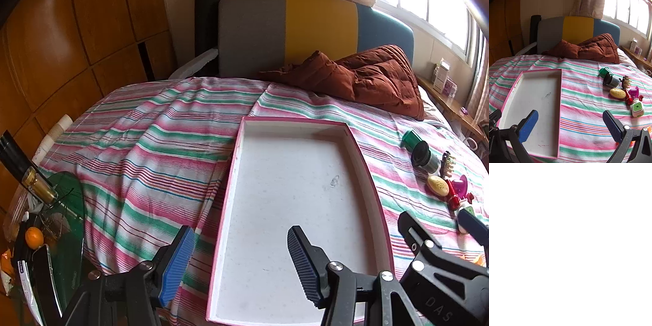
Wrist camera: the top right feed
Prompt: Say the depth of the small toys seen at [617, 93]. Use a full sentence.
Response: The z-distance from the camera to the small toys seen at [617, 93] is 24 centimetres.

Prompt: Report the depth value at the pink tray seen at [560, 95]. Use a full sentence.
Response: The range from the camera to the pink tray seen at [560, 95] is 22 centimetres.

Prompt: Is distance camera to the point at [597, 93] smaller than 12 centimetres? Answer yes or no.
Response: No.

